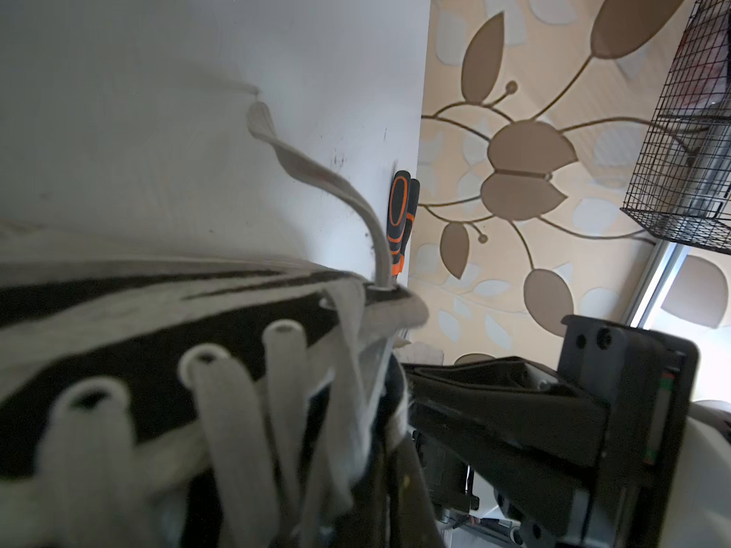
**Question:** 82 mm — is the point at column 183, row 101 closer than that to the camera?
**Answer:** no

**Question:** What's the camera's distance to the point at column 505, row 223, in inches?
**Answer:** about 20.8 in

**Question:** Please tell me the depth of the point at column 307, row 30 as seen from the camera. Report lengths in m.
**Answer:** about 0.158 m

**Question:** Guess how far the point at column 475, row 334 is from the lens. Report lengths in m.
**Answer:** about 0.644 m

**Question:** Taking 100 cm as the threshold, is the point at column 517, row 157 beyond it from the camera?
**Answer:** no

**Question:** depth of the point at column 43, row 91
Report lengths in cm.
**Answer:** about 7.3 cm

